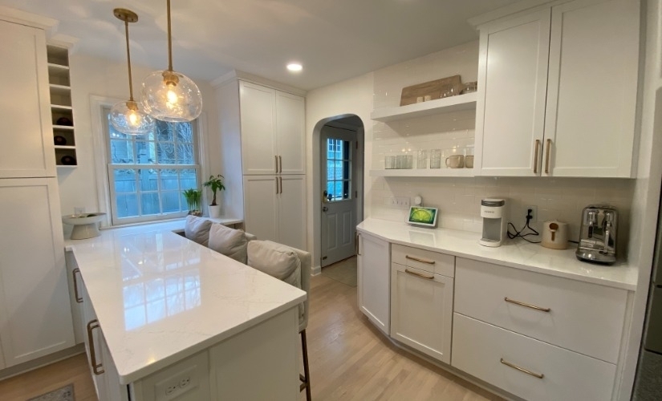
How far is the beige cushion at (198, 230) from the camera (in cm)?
243.0
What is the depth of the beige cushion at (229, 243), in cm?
194.5
